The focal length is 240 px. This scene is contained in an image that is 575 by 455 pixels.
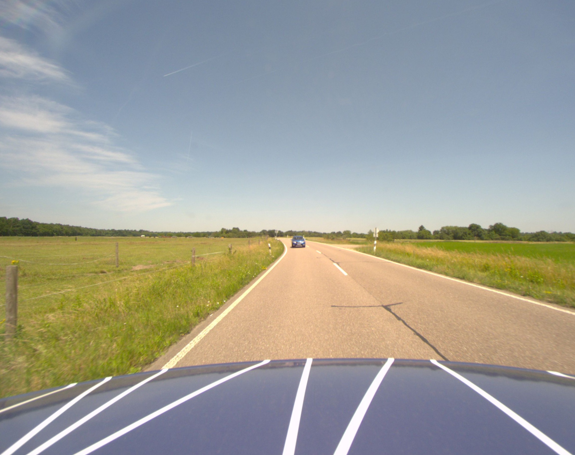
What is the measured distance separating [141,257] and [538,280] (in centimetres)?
2620

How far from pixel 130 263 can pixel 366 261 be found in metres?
16.5

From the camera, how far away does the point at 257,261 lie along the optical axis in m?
14.3

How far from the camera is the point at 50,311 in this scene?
7.35 m

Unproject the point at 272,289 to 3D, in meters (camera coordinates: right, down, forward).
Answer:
(-0.43, 1.97, 7.61)

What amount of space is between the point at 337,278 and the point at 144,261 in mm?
16575

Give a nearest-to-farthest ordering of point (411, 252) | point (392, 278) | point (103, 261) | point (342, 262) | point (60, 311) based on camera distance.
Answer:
point (60, 311) < point (392, 278) < point (342, 262) < point (411, 252) < point (103, 261)

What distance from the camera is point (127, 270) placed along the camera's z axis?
15230 millimetres

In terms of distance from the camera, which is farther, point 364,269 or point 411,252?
point 411,252

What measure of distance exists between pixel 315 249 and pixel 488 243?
60.6 m

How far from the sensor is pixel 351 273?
33.4 feet

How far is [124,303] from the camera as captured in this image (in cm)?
587

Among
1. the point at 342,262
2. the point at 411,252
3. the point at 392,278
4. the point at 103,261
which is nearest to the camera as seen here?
the point at 392,278

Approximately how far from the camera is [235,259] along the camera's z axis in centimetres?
1441

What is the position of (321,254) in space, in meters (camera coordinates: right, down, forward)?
(2.98, 2.30, 20.41)

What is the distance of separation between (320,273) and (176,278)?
556 cm

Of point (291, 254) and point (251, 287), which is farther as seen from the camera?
point (291, 254)

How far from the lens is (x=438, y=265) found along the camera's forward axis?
37.5 feet

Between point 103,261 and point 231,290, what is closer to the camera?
point 231,290

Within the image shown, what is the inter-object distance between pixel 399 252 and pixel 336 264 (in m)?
7.05

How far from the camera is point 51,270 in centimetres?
1538

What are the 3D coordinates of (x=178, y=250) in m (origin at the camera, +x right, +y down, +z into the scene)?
(-13.02, 2.85, 30.61)

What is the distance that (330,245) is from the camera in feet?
115
